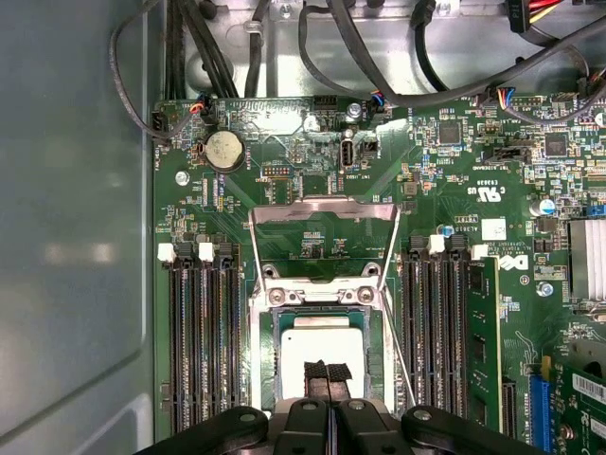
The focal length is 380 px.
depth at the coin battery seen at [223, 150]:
20.0 cm
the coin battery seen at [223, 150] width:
2.2 cm
